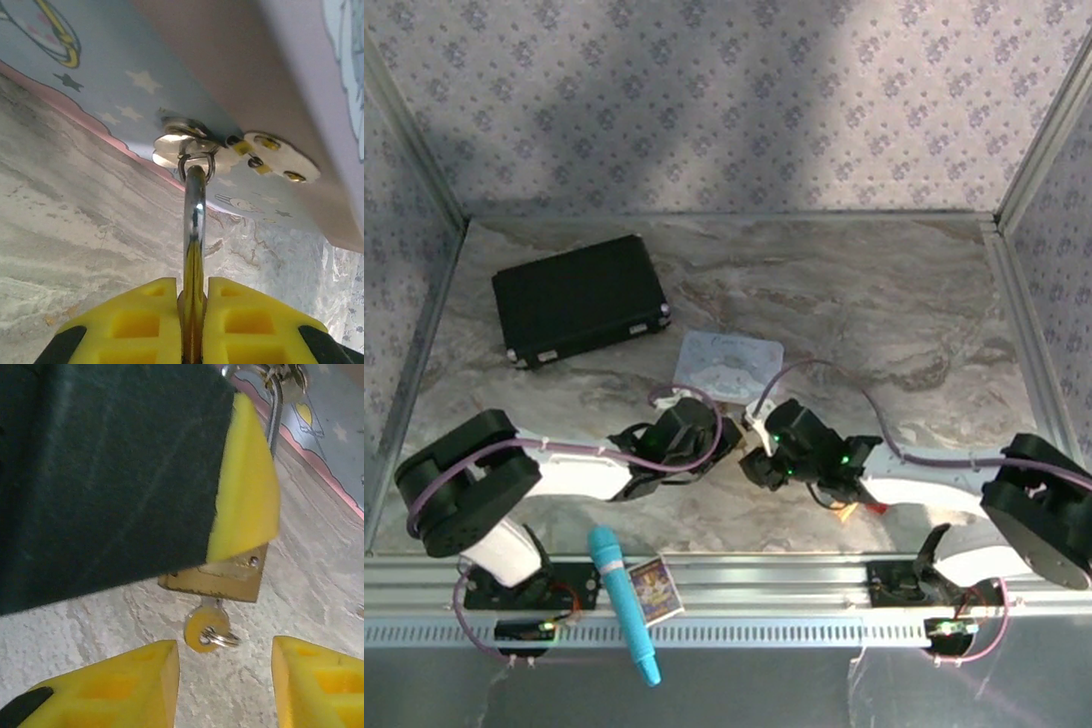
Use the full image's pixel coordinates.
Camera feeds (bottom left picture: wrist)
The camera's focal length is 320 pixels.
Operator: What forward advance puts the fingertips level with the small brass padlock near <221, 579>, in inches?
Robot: 0.2 in
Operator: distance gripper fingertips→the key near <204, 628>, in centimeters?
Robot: 1.0 cm
